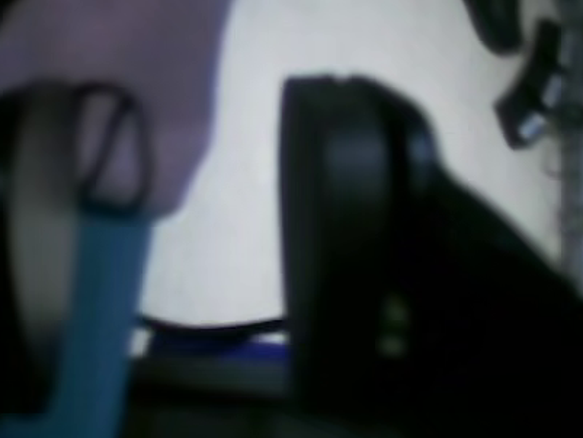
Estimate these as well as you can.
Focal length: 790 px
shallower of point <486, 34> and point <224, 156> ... Point <224, 156>
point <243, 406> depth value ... 25.2 cm
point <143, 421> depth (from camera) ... 27.7 cm
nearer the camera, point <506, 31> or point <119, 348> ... Point <119, 348>
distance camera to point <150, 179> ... 15.0 cm
